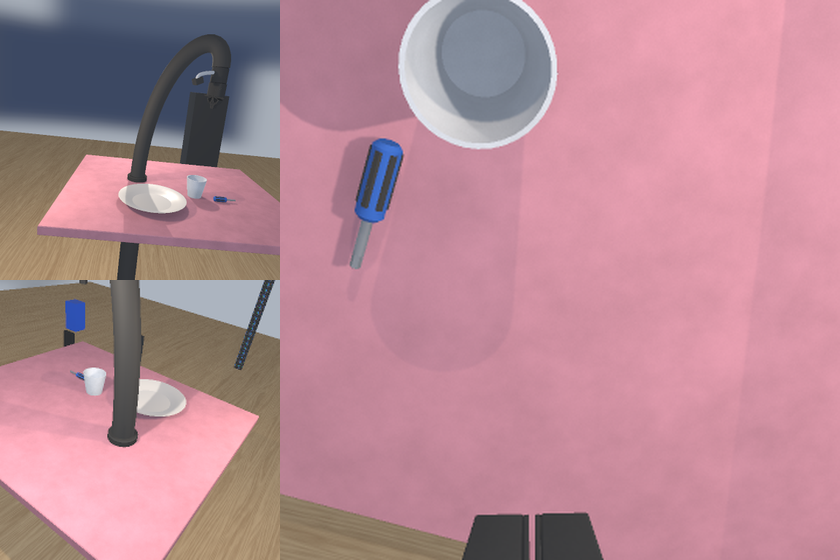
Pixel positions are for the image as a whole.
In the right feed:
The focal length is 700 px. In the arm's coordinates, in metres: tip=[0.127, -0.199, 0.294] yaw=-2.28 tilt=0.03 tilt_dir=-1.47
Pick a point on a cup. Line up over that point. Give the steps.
Cup: pixel (478, 70)
Spot straight below the gripper: (516, 118)
Gap right in the image ≈ -0.023 m
Gap up in the image ≈ 0.030 m
Image right, in the arm's axes = (cos(yaw), sin(yaw)) = (cos(-2.28), sin(-2.28)) = (-0.651, -0.759)
Image up, in the arm's axes = (-sin(yaw), cos(yaw)) = (0.759, -0.651)
Move = gap right × image right + gap up × image up = -0.023 × (-0.651, -0.759) + 0.030 × (0.759, -0.651) = (0.038, -0.002) m
Goal = tip + move = (0.127, -0.199) + (0.038, -0.002) = (0.165, -0.201) m
Distance to move = √(0.038² + (-0.002)²) = 0.038 m
Lined up before the move (within 0.02 m)? 0.038 ≥ 0.02, so no
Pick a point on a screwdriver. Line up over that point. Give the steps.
Screwdriver: pixel (375, 190)
Spot straight below the gripper: (516, 118)
Gap right in the image ≈ -0.090 m
Gap up in the image ≈ -0.040 m
Image right, in the arm's axes = (cos(yaw), sin(yaw)) = (cos(-2.28), sin(-2.28)) = (-0.651, -0.759)
Image up, in the arm's axes = (-sin(yaw), cos(yaw)) = (0.759, -0.651)
Move = gap right × image right + gap up × image up = -0.090 × (-0.651, -0.759) + (-0.040) × (0.759, -0.651) = (0.028, 0.094) m
Goal = tip + move = (0.127, -0.199) + (0.028, 0.094) = (0.155, -0.105) m
Distance to move = √(0.028² + 0.094²) = 0.098 m
Lined up before the move (within 0.02 m)? 0.098 ≥ 0.02, so no
